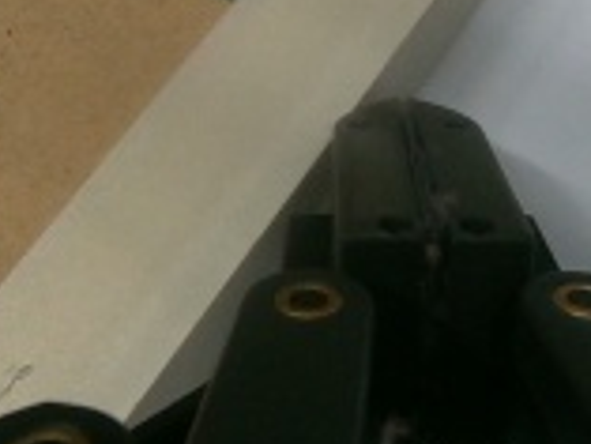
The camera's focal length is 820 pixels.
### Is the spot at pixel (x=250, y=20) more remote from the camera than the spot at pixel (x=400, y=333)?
yes

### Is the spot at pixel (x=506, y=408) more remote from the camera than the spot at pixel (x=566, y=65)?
no

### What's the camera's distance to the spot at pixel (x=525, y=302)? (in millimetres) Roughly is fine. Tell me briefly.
Roughly 72 mm from the viewpoint.

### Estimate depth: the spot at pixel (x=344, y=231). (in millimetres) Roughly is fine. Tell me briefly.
Roughly 78 mm from the viewpoint.

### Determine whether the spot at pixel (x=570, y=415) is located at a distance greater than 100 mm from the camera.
no

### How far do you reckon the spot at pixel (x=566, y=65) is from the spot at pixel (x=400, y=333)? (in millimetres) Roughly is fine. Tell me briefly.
About 61 mm, straight-line.

